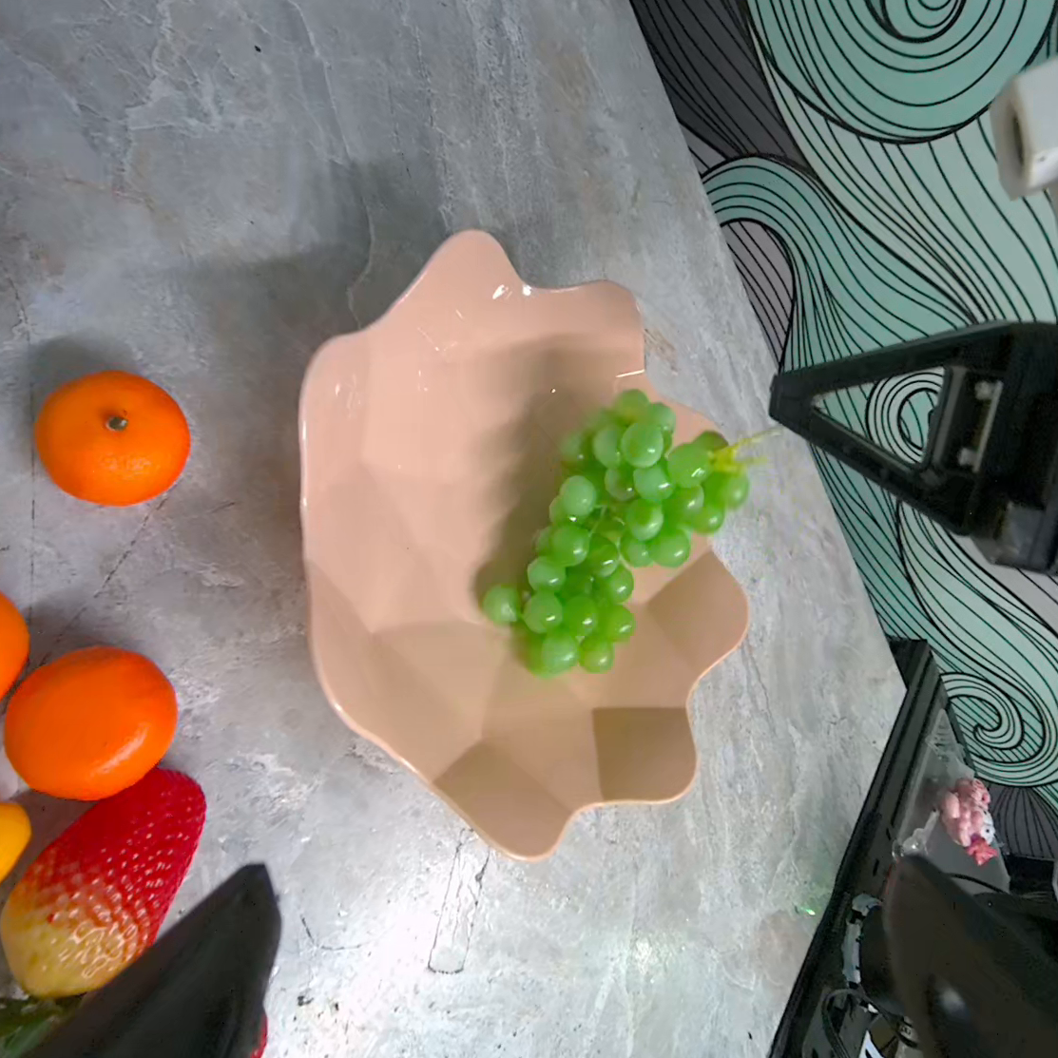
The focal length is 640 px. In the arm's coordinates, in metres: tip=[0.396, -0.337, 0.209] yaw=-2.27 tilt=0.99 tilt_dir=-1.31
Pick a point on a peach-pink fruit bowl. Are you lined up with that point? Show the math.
Peach-pink fruit bowl: pixel (444, 397)
Spot straight below the gripper: (235, 786)
Error right in the picture ~ 0.060 m
Error up in the picture ~ 0.158 m
Picture right, in the arm's axes = (cos(yaw), sin(yaw)) = (cos(-2.27), sin(-2.27)) = (-0.644, -0.765)
Picture up, in the arm's axes = (-sin(yaw), cos(yaw)) = (0.765, -0.644)
Move = error right * picture right + error up * picture up = 0.060 * (-0.644, -0.765) + 0.158 * (0.765, -0.644) = (0.082, -0.148) m
Goal = tip + move = (0.396, -0.337) + (0.082, -0.148) = (0.478, -0.485) m
Distance to move = sqrt(0.082**2 + (-0.148)**2) = 0.169 m
Lined up (within 0.02 m)? 0.169 >= 0.02, so no
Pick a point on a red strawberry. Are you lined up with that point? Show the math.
Red strawberry: pixel (83, 916)
Spot straight below the gripper: (235, 786)
Error right in the picture ~ -0.042 m
Error up in the picture ~ -0.029 m
Picture right, in the arm's axes = (cos(yaw), sin(yaw)) = (cos(-2.27), sin(-2.27)) = (-0.644, -0.765)
Picture up, in the arm's axes = (-sin(yaw), cos(yaw)) = (0.765, -0.644)
Move = error right * picture right + error up * picture up = -0.042 * (-0.644, -0.765) + (-0.029) * (0.765, -0.644) = (0.005, 0.051) m
Goal = tip + move = (0.396, -0.337) + (0.005, 0.051) = (0.401, -0.286) m
Distance to move = sqrt(0.005**2 + 0.051**2) = 0.051 m
Lined up (within 0.02 m)? 0.051 >= 0.02, so no
